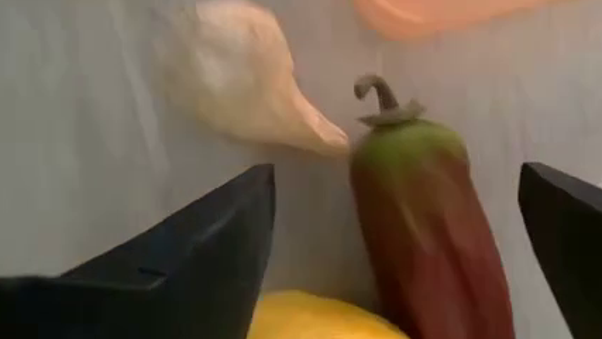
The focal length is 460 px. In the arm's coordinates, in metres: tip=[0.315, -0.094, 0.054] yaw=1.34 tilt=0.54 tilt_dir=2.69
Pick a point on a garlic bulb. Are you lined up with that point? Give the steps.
Garlic bulb: pixel (238, 76)
Where the gripper would land: (377, 182)
Offset right in the image ≈ -0.044 m
Offset up in the image ≈ 0.030 m
Image right, in the arm's axes = (cos(yaw), sin(yaw)) = (cos(1.34), sin(1.34)) = (0.229, 0.973)
Image up, in the arm's axes = (-sin(yaw), cos(yaw)) = (-0.973, 0.229)
Move = offset right * image right + offset up * image up = -0.044 * (0.229, 0.973) + 0.030 * (-0.973, 0.229) = (-0.039, -0.036) m
New position = tip + move = (0.315, -0.094) + (-0.039, -0.036) = (0.276, -0.130) m
Length of the move = sqrt((-0.039)^2 + (-0.036)^2) = 0.053 m
Lined up (within 0.02 m)? 0.053 >= 0.02, so no
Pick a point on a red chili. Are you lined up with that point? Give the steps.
Red chili: pixel (427, 218)
Where the gripper would land: (377, 182)
Offset right in the image ≈ 0.015 m
Offset up in the image ≈ -0.012 m
Image right, in the arm's axes = (cos(yaw), sin(yaw)) = (cos(1.34), sin(1.34)) = (0.229, 0.973)
Image up, in the arm's axes = (-sin(yaw), cos(yaw)) = (-0.973, 0.229)
Move = offset right * image right + offset up * image up = 0.015 * (0.229, 0.973) + (-0.012) * (-0.973, 0.229) = (0.015, 0.012) m
New position = tip + move = (0.315, -0.094) + (0.015, 0.012) = (0.330, -0.082) m
Length of the move = sqrt(0.015^2 + 0.012^2) = 0.019 m
Lined up (within 0.02 m)? 0.019 < 0.02, so yes
